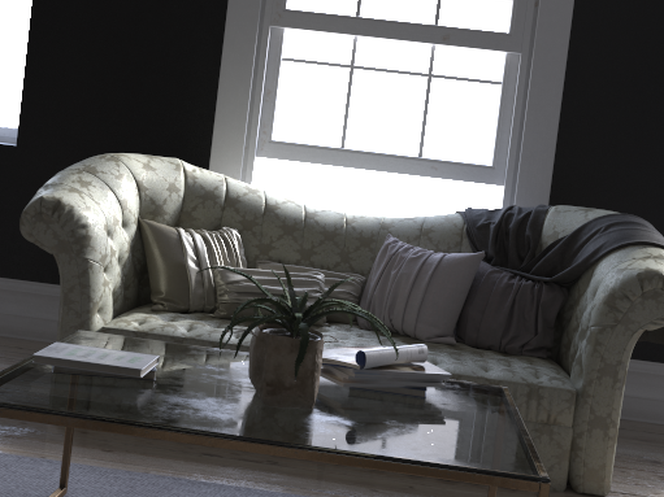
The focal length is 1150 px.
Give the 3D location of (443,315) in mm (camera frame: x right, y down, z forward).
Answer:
(507, 305, 5272)

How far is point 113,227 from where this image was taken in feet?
16.8

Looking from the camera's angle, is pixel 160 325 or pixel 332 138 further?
pixel 332 138

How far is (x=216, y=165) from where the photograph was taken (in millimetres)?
6264

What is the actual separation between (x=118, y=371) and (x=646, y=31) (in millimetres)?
4103

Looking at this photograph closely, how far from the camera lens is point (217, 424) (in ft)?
9.34

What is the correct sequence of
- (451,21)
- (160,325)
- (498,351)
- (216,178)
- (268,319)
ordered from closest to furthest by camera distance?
(268,319) → (160,325) → (498,351) → (216,178) → (451,21)

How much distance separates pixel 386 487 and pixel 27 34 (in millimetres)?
3732

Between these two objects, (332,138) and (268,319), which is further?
(332,138)

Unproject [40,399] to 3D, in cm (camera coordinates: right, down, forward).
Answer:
(-73, 38, 289)

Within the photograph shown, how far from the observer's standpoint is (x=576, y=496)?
471cm

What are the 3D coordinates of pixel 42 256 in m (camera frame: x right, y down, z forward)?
(-1.64, 0.04, 6.51)

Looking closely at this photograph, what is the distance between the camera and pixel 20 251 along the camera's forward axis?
6.51 m

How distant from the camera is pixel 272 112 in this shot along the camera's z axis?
631cm

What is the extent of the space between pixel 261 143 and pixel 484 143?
1216mm

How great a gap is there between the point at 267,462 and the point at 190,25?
276cm

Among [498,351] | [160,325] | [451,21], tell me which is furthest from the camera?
[451,21]

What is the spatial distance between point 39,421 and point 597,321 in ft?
8.61

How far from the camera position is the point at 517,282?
17.4 ft

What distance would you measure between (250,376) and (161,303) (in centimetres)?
214

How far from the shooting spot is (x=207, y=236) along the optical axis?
547cm

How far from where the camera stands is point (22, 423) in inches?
187
